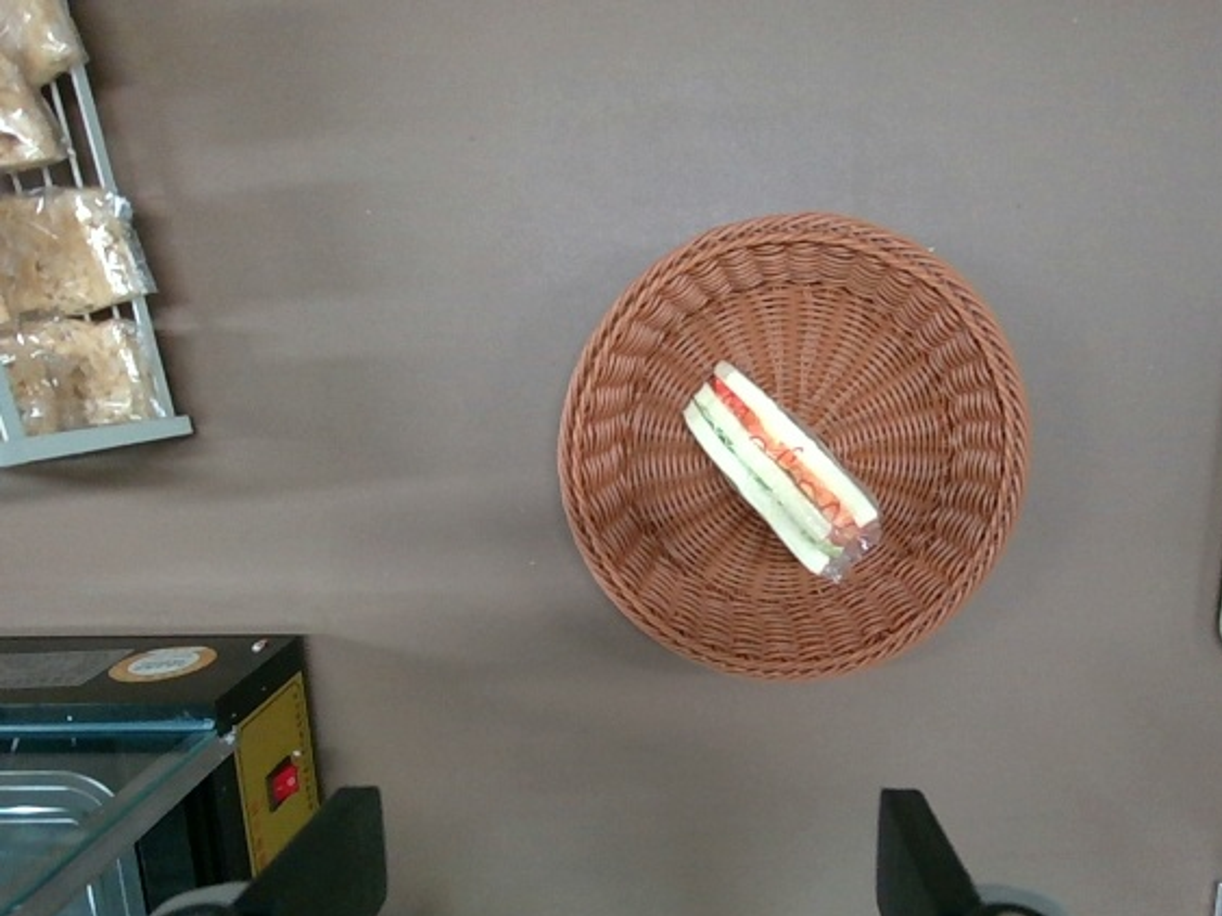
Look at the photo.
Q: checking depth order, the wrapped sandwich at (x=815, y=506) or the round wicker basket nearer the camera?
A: wrapped sandwich
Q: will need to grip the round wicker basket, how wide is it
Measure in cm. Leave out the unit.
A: 29.1
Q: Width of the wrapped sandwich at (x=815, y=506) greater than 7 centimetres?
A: no
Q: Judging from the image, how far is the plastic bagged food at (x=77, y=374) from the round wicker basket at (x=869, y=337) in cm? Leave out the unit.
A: 50.0
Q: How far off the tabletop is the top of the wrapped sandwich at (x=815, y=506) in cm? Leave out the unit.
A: 12.9
